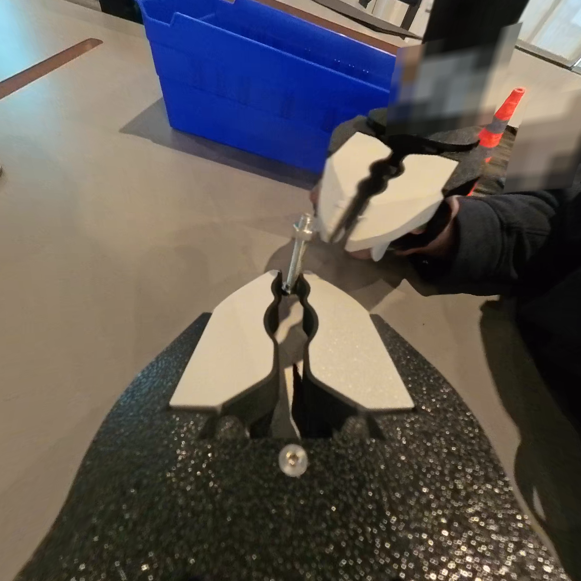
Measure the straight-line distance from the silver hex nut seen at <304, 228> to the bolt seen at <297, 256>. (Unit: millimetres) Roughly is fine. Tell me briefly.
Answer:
~15 mm
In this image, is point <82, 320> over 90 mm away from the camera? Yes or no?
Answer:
yes
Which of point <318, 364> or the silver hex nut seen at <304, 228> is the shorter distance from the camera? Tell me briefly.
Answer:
Point <318, 364>, I think.
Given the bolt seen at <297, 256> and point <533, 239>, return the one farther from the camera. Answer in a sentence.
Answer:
That would be point <533, 239>.
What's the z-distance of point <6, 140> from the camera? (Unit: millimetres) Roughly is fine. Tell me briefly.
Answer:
Roughly 219 mm from the viewpoint.
